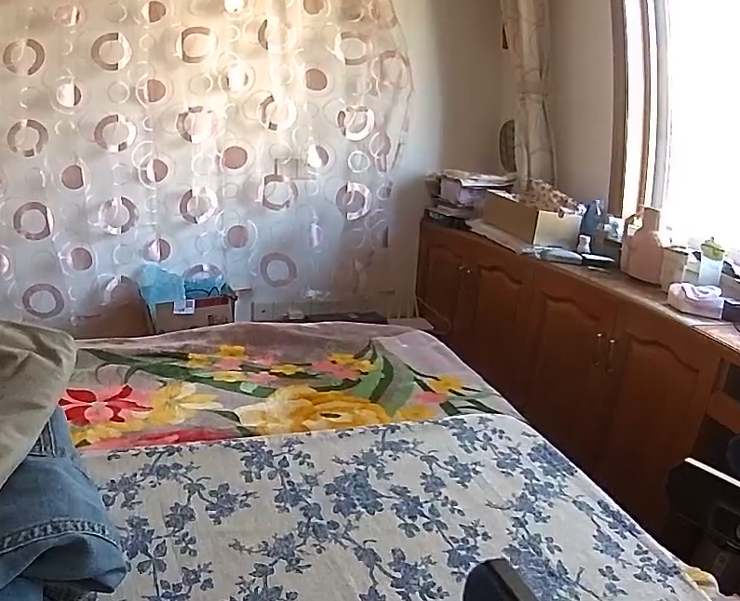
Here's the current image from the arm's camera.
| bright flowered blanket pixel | column 265, row 387 |
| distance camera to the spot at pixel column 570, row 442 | 1.75 m |
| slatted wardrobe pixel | not in the image |
